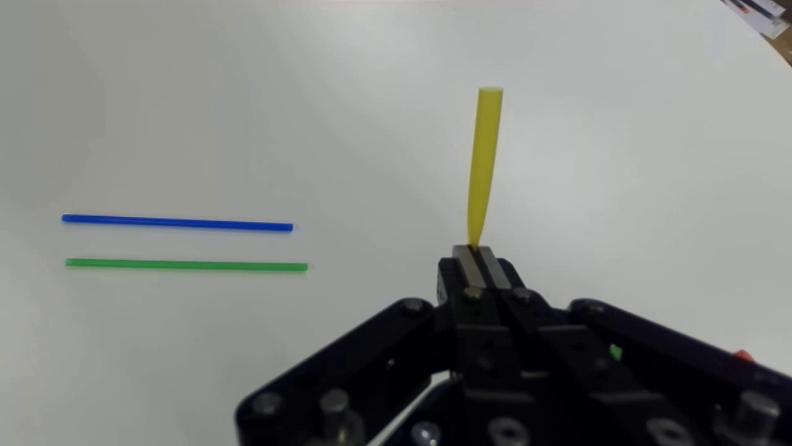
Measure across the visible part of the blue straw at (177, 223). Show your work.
Real size ~ 25.1 cm
Opposite edges: (61, 218), (293, 228)
Size in the image = sqrt((293 - 61)**2 + (228 - 218)**2) = 232 px
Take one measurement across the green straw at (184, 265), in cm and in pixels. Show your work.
Real size ~ 25.0 cm
Opposite edges: (65, 263), (307, 268)
Size in the image = sqrt((307 - 65)**2 + (268 - 263)**2) = 242 px
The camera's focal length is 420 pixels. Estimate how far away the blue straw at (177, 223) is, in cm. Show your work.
Distance from the camera = focal length * real size / size in the image = 420 * 25.1 / 232 = 45.4 cm
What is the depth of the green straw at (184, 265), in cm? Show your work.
Distance from the camera = focal length * real size / size in the image = 420 * 25.0 / 242 = 43.4 cm
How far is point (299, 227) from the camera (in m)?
0.46
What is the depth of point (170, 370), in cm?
40.1
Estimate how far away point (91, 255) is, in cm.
44.4
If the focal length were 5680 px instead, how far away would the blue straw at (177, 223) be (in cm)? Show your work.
Distance from the camera = focal length * real size / size in the image = 5680 * 25.1 / 232 = 614.5 cm
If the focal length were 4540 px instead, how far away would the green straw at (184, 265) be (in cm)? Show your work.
Distance from the camera = focal length * real size / size in the image = 4540 * 25.0 / 242 = 469.0 cm
